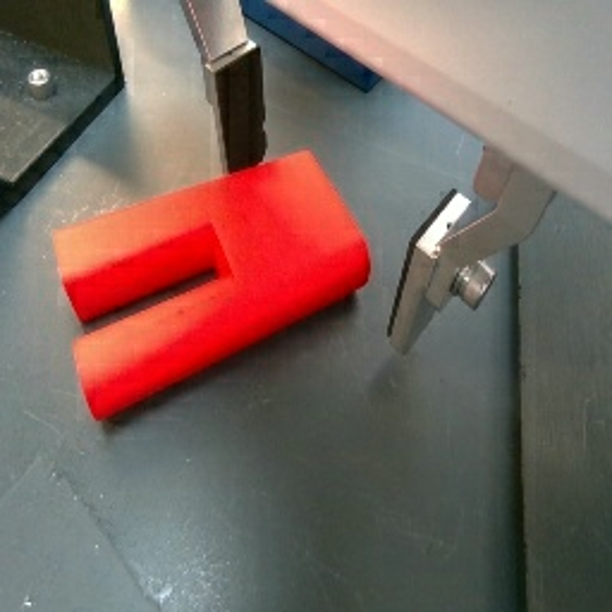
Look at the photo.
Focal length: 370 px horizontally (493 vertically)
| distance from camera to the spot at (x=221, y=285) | 0.123 meters |
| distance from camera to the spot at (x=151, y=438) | 0.117 meters |
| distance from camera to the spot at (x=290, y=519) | 0.111 meters |
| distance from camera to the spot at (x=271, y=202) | 0.143 meters |
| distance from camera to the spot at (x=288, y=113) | 0.206 meters |
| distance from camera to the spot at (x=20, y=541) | 0.100 meters |
